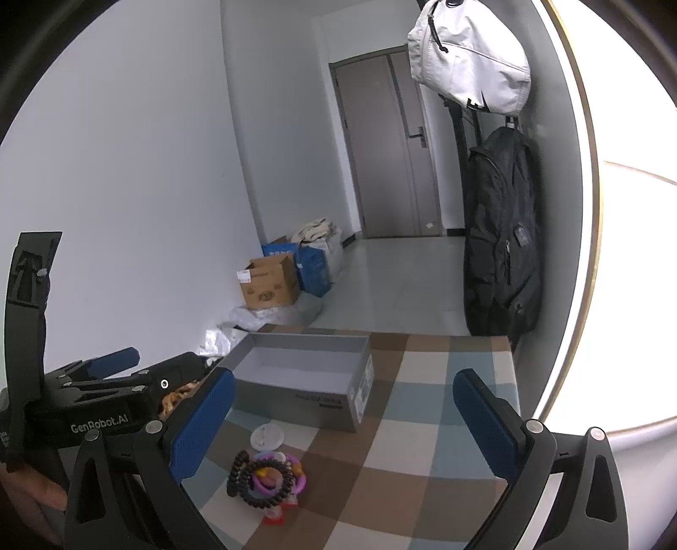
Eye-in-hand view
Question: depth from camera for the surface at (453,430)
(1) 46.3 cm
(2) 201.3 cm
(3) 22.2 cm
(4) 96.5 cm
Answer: (3) 22.2 cm

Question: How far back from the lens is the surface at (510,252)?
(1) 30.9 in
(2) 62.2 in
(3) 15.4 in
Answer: (3) 15.4 in

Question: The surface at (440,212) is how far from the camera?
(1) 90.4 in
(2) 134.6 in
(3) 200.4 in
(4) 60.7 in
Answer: (1) 90.4 in

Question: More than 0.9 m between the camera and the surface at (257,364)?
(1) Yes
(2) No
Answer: (2) No

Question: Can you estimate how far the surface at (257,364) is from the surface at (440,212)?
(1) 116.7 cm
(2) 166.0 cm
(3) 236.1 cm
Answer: (3) 236.1 cm

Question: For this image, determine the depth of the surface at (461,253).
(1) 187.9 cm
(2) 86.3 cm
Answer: (1) 187.9 cm

